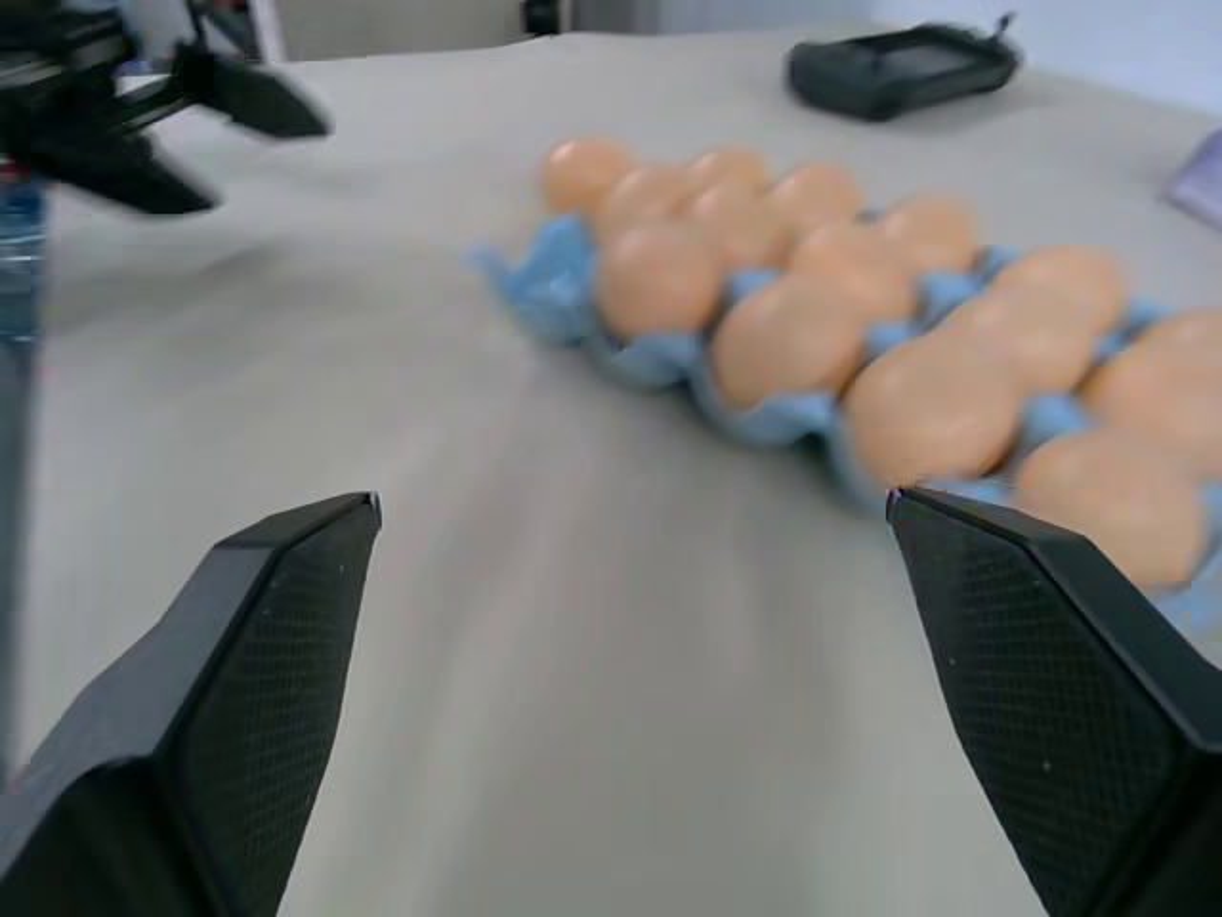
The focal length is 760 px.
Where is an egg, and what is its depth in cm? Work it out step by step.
Position in the image: (655, 272)
Edge pixels: (595, 286), (718, 269)
Size in the image = √((718 − 595)² + (286 − 269)²) = 124 px
Actual size ≈ 4.0 cm
Distance = focal length × actual size / size in the image = 760 × 4.0 / 124 = 24.5 cm
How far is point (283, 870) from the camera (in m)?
0.070
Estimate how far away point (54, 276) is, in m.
0.315
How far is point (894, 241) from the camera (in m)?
0.275
